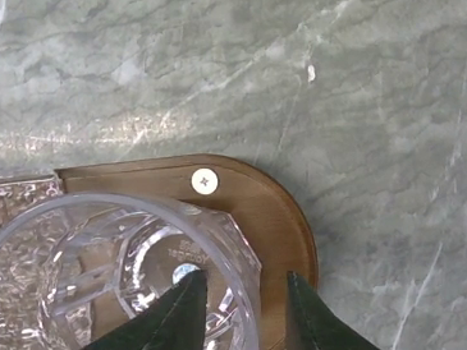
- Along the gripper's pointing direction, would the tray at x=271, y=219 lie beyond a 3 centimeters advance? (yes/no)
- Yes
